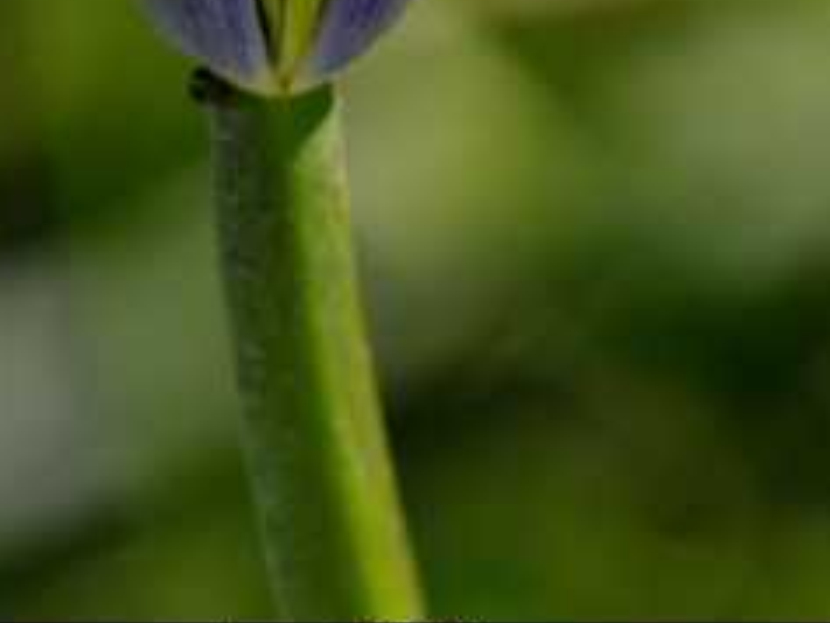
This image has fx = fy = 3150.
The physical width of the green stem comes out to 10 mm.
